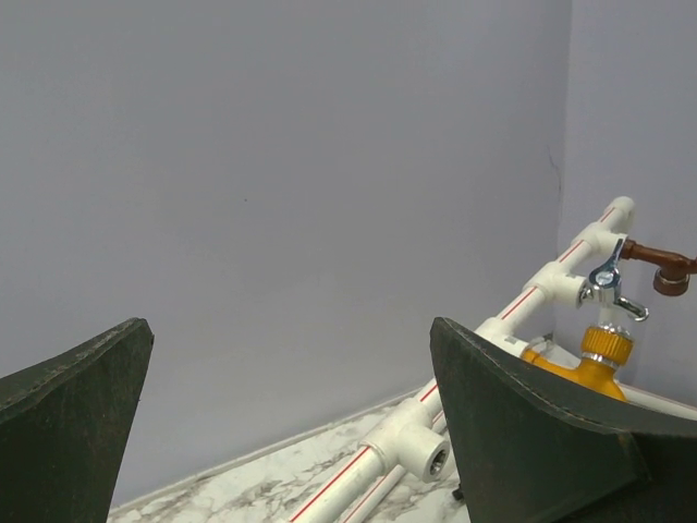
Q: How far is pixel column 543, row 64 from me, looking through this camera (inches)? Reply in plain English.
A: Roughly 33.1 inches.
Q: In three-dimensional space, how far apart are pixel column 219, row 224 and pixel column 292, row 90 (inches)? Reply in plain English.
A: The distance is about 8.8 inches.
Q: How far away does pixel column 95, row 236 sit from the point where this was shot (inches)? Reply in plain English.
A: Approximately 24.8 inches.
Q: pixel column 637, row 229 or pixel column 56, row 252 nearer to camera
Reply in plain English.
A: Pixel column 56, row 252 is the nearer one.
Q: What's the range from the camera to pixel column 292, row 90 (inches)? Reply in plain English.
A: Pixel column 292, row 90 sits about 26.6 inches away.
